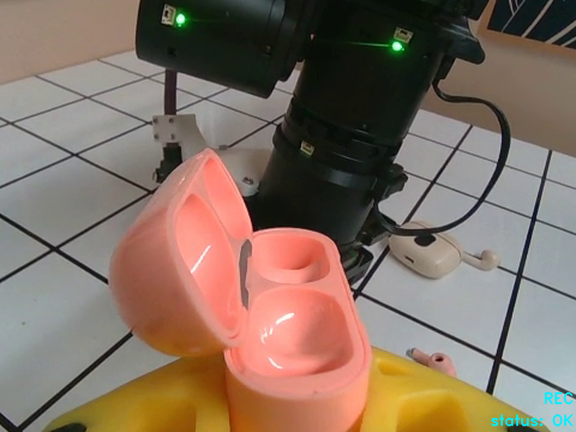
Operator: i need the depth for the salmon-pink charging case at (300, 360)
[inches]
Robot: 2.8
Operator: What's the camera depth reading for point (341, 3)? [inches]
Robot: 7.3
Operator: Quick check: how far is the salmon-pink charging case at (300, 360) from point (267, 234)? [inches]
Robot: 1.5
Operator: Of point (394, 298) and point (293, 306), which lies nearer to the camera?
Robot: point (293, 306)
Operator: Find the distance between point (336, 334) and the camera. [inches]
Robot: 3.0
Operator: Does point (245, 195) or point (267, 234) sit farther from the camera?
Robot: point (245, 195)
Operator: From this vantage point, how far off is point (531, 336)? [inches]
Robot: 13.1
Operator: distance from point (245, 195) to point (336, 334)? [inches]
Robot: 6.8
